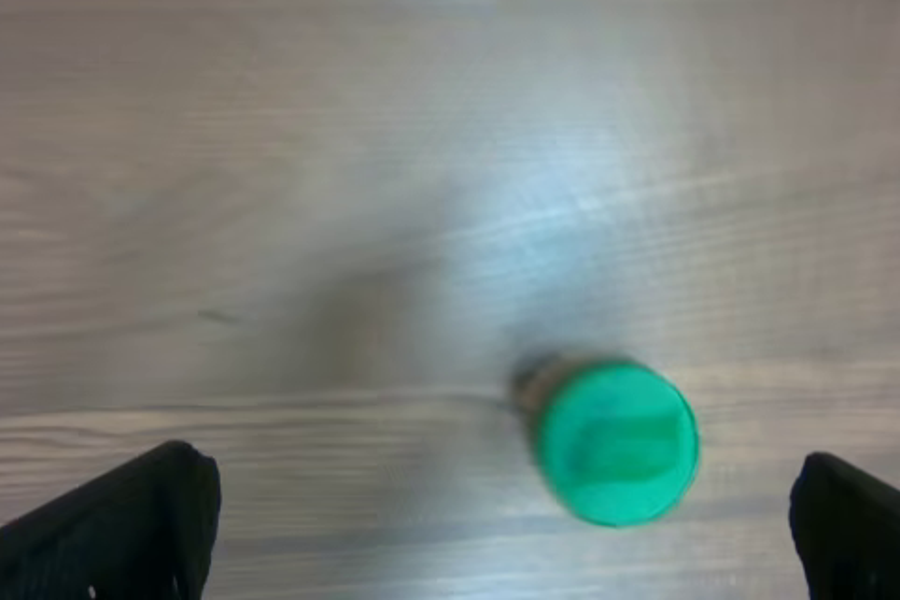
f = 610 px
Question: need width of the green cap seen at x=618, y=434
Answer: About 6.7 cm.

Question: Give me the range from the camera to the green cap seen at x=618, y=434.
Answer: About 24.5 cm.

